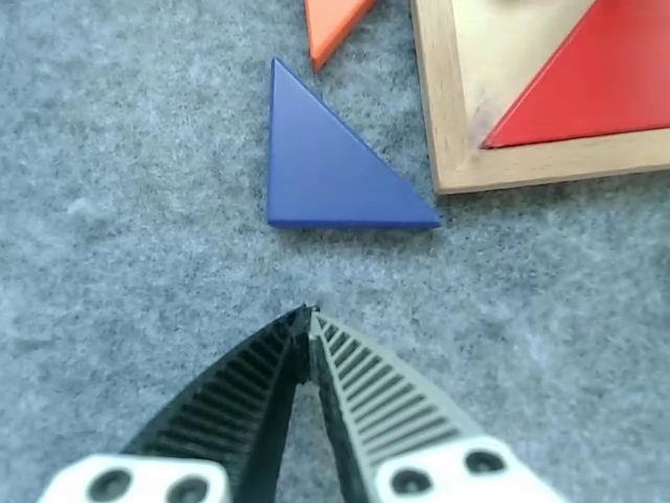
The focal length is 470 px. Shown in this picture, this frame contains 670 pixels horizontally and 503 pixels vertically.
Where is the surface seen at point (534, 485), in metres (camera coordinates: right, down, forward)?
(0.029, 0.034, 0.069)

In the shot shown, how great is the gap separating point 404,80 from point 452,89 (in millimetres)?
15

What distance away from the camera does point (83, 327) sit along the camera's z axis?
13.6cm

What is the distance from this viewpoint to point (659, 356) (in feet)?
0.425

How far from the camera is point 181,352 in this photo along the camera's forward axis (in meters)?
0.134

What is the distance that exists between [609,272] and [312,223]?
0.273 ft

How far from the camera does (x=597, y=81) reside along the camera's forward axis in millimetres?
126

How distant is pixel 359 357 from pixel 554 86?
3.50 inches

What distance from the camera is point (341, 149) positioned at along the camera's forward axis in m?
0.128

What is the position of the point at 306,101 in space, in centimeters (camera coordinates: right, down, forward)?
(-0.8, -4.1, 13.0)

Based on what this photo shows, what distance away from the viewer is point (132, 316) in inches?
5.34

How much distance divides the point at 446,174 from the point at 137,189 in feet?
0.290

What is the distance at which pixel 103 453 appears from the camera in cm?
13.3

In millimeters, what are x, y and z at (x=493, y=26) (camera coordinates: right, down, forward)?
(45, -64, 135)

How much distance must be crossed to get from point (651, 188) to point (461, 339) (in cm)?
6.8

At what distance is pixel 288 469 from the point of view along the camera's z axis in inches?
5.11

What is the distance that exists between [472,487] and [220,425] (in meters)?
0.045

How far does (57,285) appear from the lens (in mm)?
137
